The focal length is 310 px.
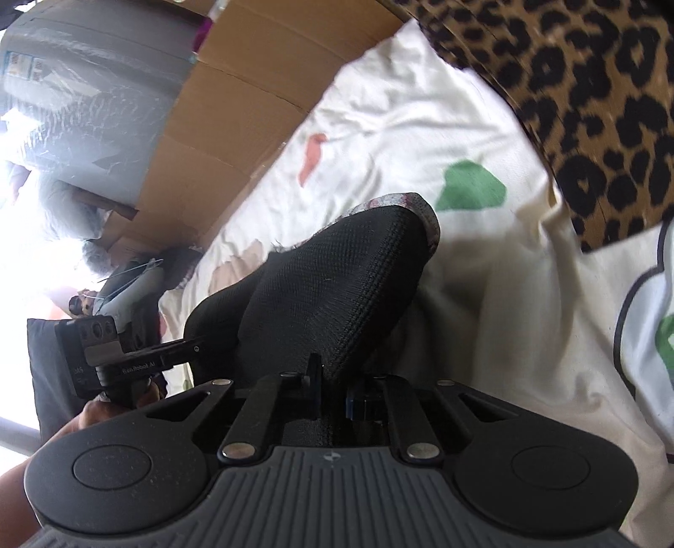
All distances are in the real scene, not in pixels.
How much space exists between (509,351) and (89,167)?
36.34 inches

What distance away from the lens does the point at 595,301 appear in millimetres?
110

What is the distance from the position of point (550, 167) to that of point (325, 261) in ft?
0.431

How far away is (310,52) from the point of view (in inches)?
14.41

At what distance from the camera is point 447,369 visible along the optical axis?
16.3cm

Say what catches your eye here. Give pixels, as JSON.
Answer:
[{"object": "window", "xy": [25, 190]}]

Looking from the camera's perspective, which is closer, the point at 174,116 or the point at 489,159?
the point at 489,159

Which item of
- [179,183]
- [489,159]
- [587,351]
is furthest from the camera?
[179,183]

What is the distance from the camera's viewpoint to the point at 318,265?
5.79 inches

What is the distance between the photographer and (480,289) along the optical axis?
161 mm

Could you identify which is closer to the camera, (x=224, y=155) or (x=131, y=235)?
(x=224, y=155)

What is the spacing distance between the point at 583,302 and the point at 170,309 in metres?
0.770

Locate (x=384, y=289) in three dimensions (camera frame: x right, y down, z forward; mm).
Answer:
(18, 1, 111)

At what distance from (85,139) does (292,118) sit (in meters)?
0.527

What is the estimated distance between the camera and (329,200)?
0.316m

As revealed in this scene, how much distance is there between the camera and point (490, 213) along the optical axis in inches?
6.62

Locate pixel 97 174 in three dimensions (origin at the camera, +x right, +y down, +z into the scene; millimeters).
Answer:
(-630, -297, 619)

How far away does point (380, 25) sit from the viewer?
320 millimetres
